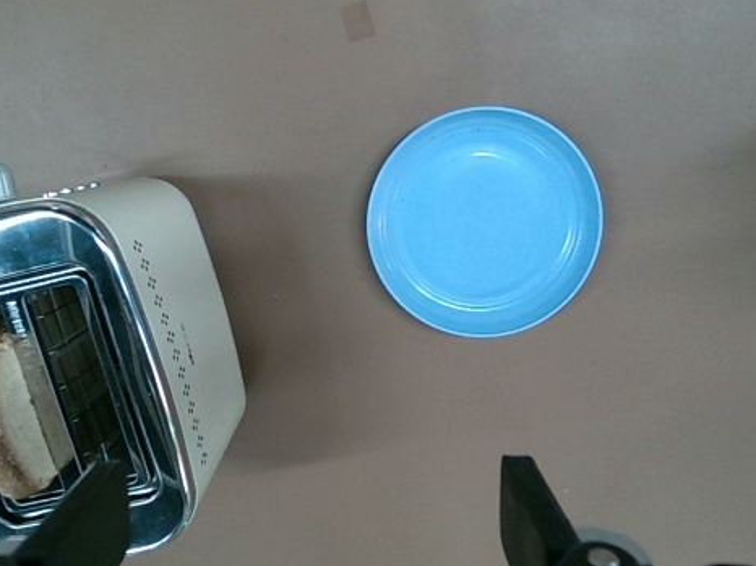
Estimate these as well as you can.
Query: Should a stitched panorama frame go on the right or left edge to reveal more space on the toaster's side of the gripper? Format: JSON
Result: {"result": "left"}
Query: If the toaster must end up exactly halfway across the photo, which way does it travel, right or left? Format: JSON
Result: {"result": "right"}
